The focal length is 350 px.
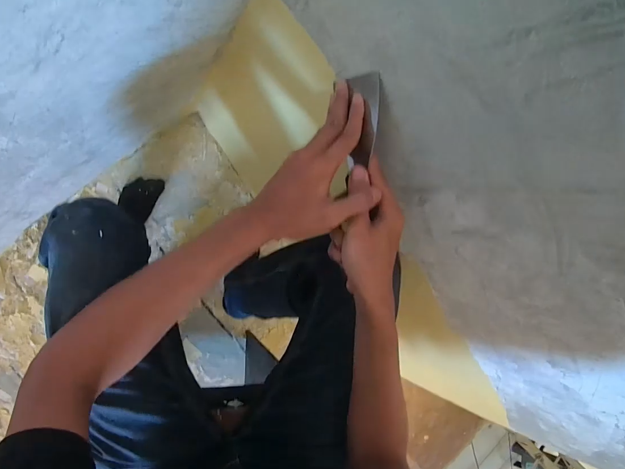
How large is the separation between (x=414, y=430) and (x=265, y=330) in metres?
0.784

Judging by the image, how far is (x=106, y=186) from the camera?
728 mm

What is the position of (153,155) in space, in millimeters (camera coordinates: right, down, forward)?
(-393, -198, 791)

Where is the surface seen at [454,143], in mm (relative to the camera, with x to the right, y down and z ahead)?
(130, -80, 290)

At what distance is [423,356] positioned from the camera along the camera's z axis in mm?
598

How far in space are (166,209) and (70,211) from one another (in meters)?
0.540

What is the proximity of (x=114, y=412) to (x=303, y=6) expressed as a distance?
47.1 centimetres

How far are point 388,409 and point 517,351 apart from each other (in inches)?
7.32

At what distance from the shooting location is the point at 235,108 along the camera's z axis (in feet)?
1.985

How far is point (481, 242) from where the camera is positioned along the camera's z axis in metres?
0.336

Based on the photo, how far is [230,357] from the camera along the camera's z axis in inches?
34.68

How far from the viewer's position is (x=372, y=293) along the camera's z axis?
1.093 ft

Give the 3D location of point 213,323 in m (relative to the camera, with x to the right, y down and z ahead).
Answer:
(-0.251, 0.232, 0.855)

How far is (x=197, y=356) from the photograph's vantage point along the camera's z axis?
0.838 meters

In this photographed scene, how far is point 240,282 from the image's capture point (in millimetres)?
747

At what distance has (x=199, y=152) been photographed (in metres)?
0.835

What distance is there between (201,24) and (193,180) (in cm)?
52.3

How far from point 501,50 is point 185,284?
31.6 centimetres
